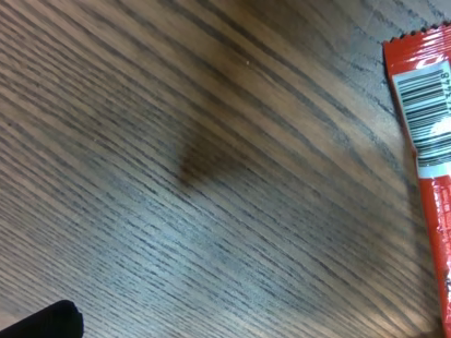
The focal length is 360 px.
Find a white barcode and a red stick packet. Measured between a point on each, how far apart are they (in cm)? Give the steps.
White barcode: pixel (424, 86), depth: about 10.4 cm
Red stick packet: pixel (449, 61), depth: about 10.1 cm
Gap across the image: about 0.9 cm
Depth gap = 10.4 - 10.1 = 0.3 cm
Total distance = sqrt(gap across the image^2 + depth gap^2) = sqrt(0.9^2 + 0.3^2) = 0.9 cm
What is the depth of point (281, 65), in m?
0.11
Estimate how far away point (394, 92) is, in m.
0.11
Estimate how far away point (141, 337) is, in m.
0.16
